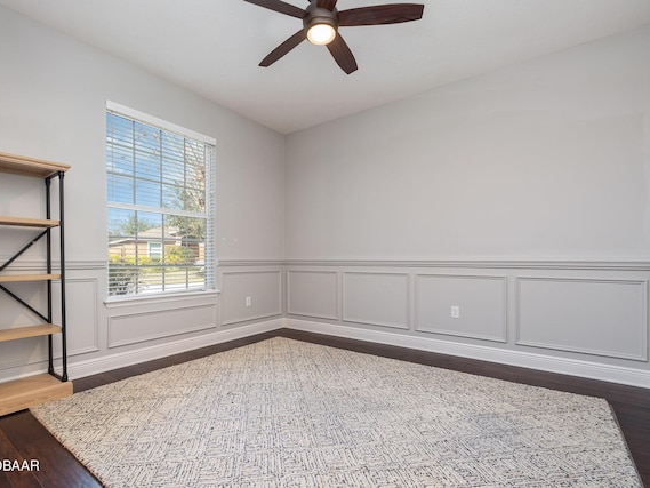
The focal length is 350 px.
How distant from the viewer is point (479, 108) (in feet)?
10.9

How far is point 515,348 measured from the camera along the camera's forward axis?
312 centimetres

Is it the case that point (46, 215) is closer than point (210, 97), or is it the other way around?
point (46, 215)

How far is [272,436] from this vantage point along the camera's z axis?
5.96 ft

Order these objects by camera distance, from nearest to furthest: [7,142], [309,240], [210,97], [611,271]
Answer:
[7,142]
[611,271]
[210,97]
[309,240]

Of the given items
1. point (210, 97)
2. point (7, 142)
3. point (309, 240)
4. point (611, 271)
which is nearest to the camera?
point (7, 142)

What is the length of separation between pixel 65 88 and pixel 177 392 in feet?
7.96

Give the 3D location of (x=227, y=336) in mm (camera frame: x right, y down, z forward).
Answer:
(-1101, 1044, 3903)

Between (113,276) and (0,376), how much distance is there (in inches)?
38.6

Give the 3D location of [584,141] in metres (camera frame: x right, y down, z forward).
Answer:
(2.04, -0.81, 2.84)

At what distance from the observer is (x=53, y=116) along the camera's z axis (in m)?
2.53

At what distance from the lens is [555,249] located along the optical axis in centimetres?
295

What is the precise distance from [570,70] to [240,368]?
3639 millimetres

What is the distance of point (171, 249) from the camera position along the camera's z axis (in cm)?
341

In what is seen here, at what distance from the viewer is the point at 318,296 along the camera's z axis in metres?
4.41

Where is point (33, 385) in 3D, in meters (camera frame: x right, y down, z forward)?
(-1.91, 0.93, 2.22)

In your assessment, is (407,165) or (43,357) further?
(407,165)

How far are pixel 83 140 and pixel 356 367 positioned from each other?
288cm

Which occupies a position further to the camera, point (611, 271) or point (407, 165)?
point (407, 165)

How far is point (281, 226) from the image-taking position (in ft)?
15.5

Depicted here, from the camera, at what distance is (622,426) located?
6.61 feet

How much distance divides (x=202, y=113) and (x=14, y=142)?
1.71 metres

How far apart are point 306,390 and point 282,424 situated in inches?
20.4
